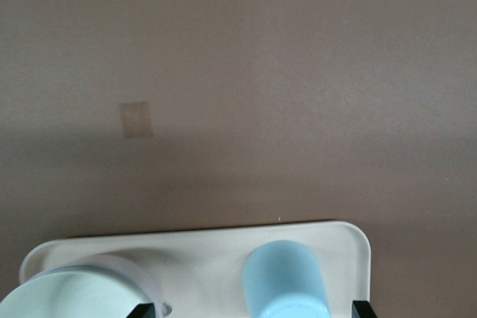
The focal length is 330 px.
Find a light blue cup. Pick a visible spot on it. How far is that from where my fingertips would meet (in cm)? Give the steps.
Where the fingertips would meet: at (255, 308), depth ≈ 16.4 cm
Light blue cup: at (284, 286), depth ≈ 24.1 cm
Forward = object depth - fingertip depth = 24.1 - 16.4 = 7.7 cm
Right of the fingertips ≈ 1.6 cm
Down from the fingertips ≈ 1.3 cm
Distance = sqrt(forward^2 + right^2 + down^2) = sqrt(7.7^2 + 1.6^2 + 1.3^2) = 8.0 cm
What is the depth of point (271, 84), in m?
0.280
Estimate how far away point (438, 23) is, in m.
0.287
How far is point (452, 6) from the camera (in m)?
0.285
